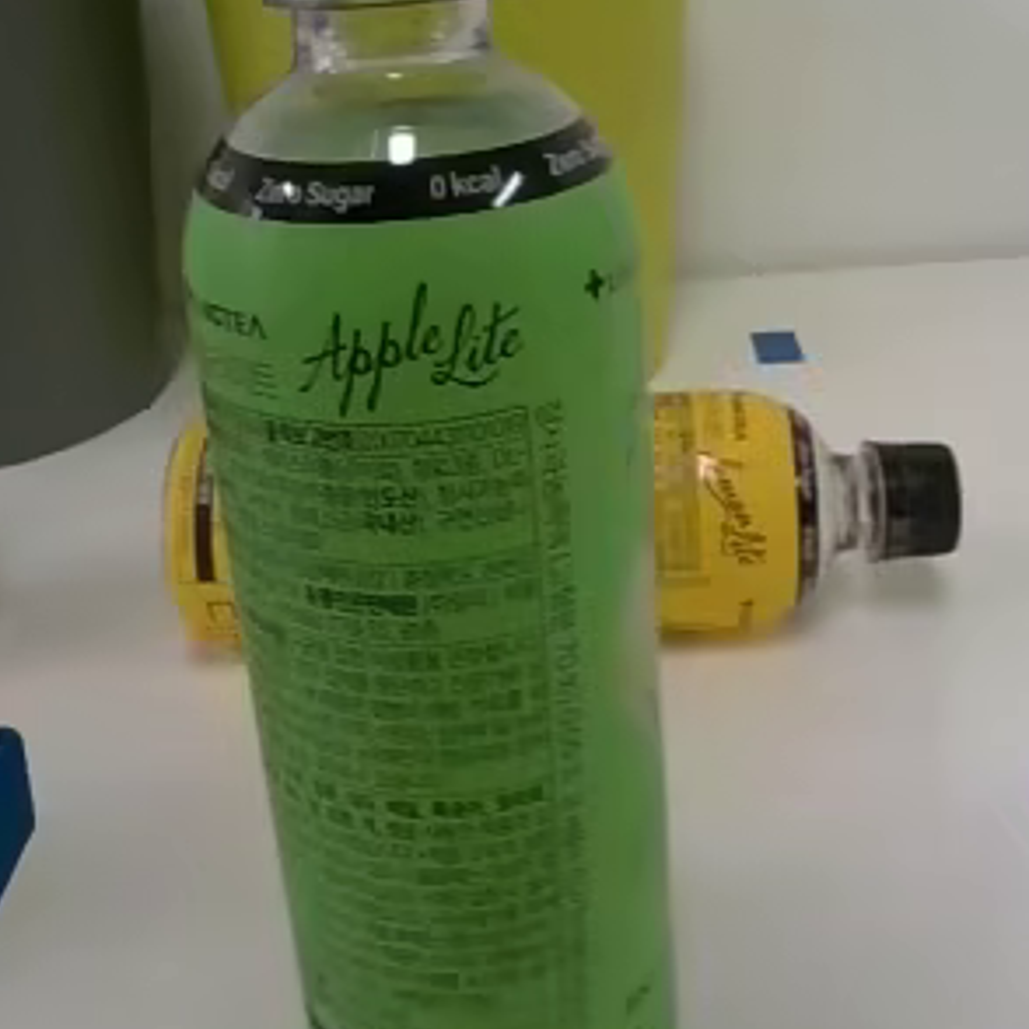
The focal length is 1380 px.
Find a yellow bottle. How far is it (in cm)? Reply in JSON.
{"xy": [743, 512], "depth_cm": 34.0}
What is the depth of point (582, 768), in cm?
19.1
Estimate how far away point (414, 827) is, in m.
0.188
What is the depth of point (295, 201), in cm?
16.5
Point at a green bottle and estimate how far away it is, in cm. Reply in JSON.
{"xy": [418, 334], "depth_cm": 16.4}
